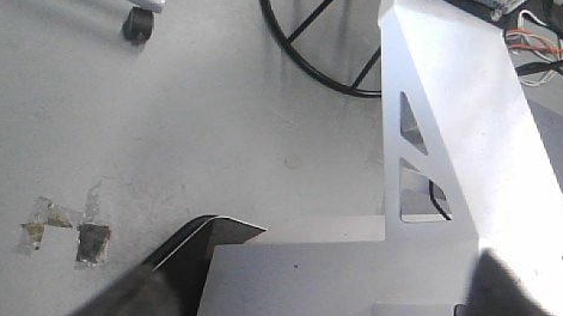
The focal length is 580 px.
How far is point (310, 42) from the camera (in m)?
1.397
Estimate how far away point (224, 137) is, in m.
1.217
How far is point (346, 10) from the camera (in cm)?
147.8
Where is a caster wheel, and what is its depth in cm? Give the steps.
Pixel: (138, 24)
Edges: (131, 40), (146, 9)
Span in the image = sqrt((146 - 131)^2 + (40 - 9)^2) = 34 px
True span ≈ 7.0 cm
Distance = focal length * true span / span in the image = 580 * 7.0 / 34 = 119.4 cm
